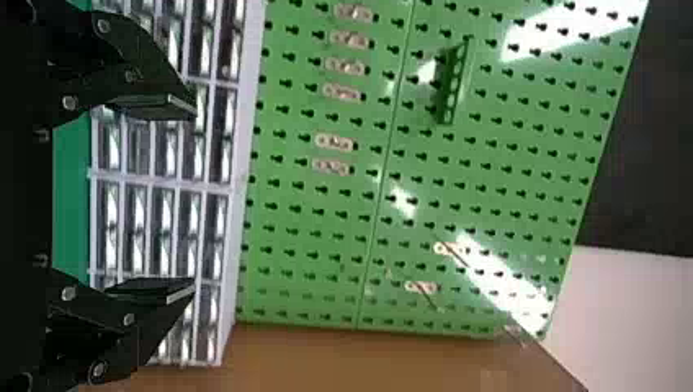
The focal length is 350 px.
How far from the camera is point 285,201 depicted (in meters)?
0.74

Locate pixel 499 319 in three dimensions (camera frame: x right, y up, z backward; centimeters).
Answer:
(37.0, -29.5, -86.1)

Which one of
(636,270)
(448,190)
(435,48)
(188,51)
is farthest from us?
(636,270)

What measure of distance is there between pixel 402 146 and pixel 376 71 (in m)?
0.16

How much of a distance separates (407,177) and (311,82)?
0.914 feet

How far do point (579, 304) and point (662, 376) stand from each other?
1.400 ft

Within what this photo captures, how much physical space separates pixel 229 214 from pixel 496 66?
0.60 metres

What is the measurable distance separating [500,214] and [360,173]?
339 mm

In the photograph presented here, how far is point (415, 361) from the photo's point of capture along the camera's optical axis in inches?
30.75

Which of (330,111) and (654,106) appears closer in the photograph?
(330,111)

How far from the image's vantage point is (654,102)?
2.762 feet

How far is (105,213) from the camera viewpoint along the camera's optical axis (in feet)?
1.89

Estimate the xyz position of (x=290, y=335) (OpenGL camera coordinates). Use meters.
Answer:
(-0.133, -0.313, -0.807)

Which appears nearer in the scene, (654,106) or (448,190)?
(448,190)

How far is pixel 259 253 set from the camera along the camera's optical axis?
30.14 inches

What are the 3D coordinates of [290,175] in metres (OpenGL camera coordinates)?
(-0.121, 0.049, -0.733)

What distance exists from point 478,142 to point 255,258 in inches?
21.32

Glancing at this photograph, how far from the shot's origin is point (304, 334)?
2.702ft

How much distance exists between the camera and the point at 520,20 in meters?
0.71

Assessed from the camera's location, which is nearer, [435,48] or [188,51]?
[188,51]

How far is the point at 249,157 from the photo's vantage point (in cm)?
71.1

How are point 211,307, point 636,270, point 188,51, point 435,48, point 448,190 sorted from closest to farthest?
point 188,51 < point 211,307 < point 435,48 < point 448,190 < point 636,270

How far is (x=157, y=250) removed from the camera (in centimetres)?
60.3
